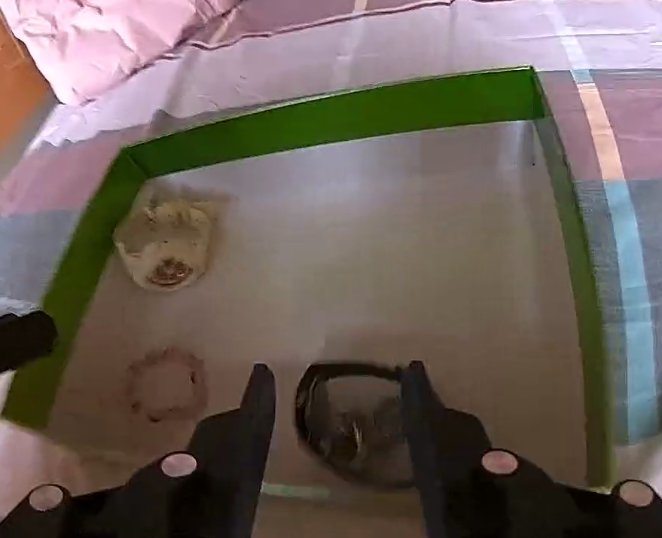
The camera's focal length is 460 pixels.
What is the depth value of the surface at x=231, y=377? Use m. Answer in JSON.
=> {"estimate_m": 0.252}
If you measured from the camera, how much farther would the surface at x=303, y=303 be than the surface at x=644, y=478? Use m. Answer in JSON.
=> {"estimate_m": 0.123}
Which is nearer to us in this shot, the surface at x=611, y=297 or the surface at x=303, y=160? Answer in JSON.
=> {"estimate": "surface at x=611, y=297"}
Distance of the surface at x=619, y=374 from the lens? Use m. Answer in JSON.
=> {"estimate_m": 0.182}
Depth of the surface at x=84, y=517 from the viewer? Use m. Answer in JSON.
=> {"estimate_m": 0.067}
Judging from the image, how far is the surface at x=619, y=374 from the surface at x=303, y=160? Use m. Answer in JSON.
=> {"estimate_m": 0.223}
Straight-line distance, the surface at x=611, y=297 to the surface at x=644, y=478? Use m. Answer in JSON.
=> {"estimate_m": 0.095}
